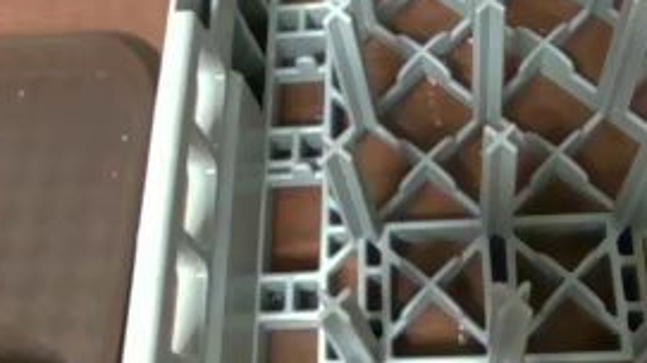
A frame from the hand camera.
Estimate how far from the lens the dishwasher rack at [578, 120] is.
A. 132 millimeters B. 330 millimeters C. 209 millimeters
B
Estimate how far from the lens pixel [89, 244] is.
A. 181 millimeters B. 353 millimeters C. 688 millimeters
B
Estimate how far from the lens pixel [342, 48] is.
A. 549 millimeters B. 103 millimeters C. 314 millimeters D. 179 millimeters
C
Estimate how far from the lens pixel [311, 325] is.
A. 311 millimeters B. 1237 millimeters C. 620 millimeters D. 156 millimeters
A
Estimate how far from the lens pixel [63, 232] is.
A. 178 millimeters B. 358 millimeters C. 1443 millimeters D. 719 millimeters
B
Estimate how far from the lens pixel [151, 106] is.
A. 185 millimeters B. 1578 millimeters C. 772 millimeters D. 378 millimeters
D
